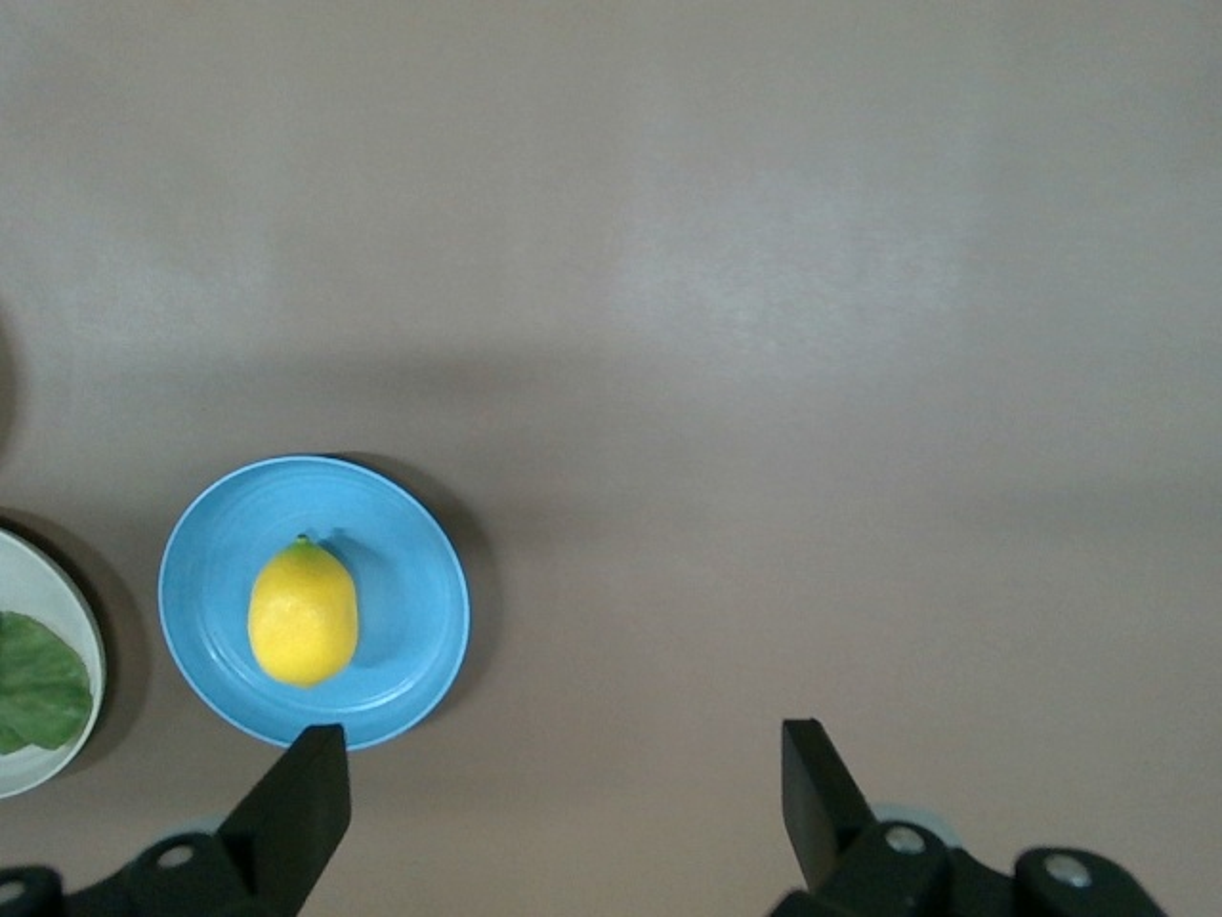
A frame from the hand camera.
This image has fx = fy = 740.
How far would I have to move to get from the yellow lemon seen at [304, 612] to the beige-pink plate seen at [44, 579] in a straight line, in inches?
7.8 in
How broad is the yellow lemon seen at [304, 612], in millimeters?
60 mm
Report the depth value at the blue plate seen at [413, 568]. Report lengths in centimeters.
48.1 cm
